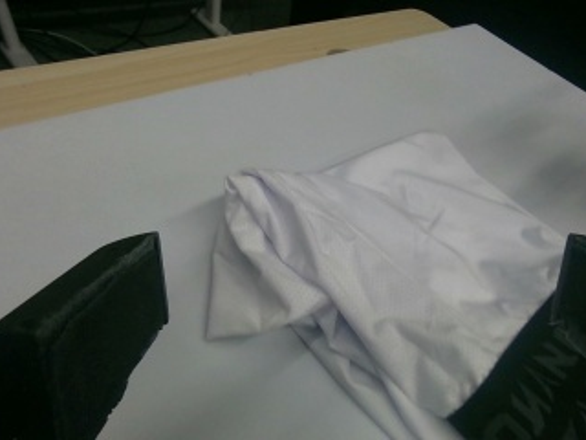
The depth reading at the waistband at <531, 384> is 17.2 cm.
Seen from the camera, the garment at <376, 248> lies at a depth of 22.4 cm.
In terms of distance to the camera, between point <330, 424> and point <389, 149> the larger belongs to point <389, 149>.
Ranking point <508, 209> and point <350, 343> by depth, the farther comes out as point <508, 209>.
